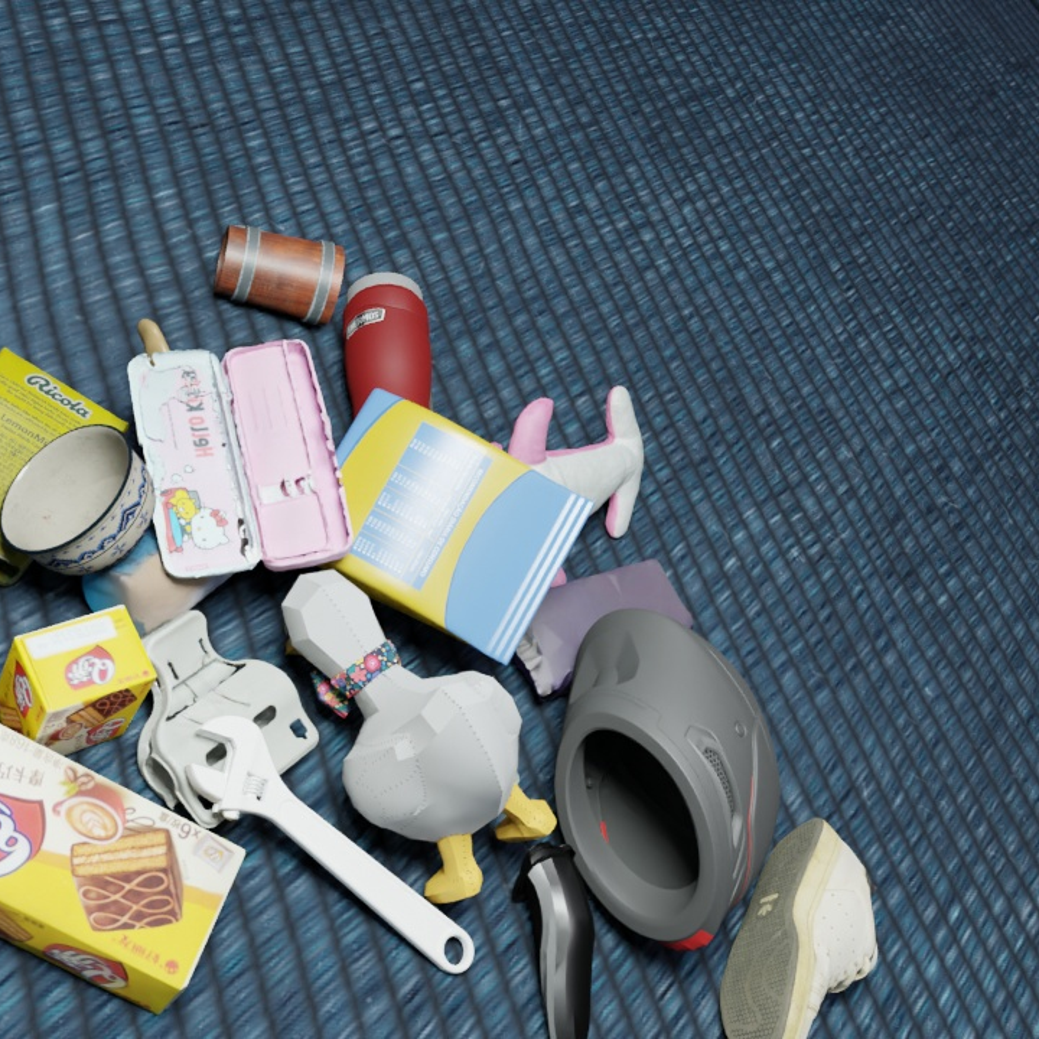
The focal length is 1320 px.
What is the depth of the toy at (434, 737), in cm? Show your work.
Edge pixels: (331, 570), (465, 899)
Physical size ≈ 26.8 cm
Apparent size = √((465 - 331)² + (899 - 570)²) = 355 px
Depth = focal length × physical size / apparent size = 1320 × 26.8 / 355 = 99.7 cm
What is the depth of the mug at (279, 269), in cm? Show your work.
Edge pixels: (217, 260), (342, 284)
Physical size ≈ 12.5 cm
Apparent size = √((342 - 217)² + (284 - 260)²) = 127 px
Depth = focal length × physical size / apparent size = 1320 × 12.5 / 127 = 129.9 cm
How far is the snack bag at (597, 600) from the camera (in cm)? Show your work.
Edge pixels: (516, 658), (672, 583)
Physical size ≈ 15.8 cm
Apparent size = √((672 - 516)² + (658 - 583)²) = 173 px
Depth = focal length × physical size / apparent size = 1320 × 15.8 / 173 = 120.6 cm
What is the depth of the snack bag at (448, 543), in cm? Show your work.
Edge pixels: (338, 445), (561, 568)
Physical size ≈ 21.1 cm
Apparent size = √((561 - 338)² + (568 - 445)²) = 255 px
Depth = focal length × physical size / apparent size = 1320 × 21.1 / 255 = 109.2 cm
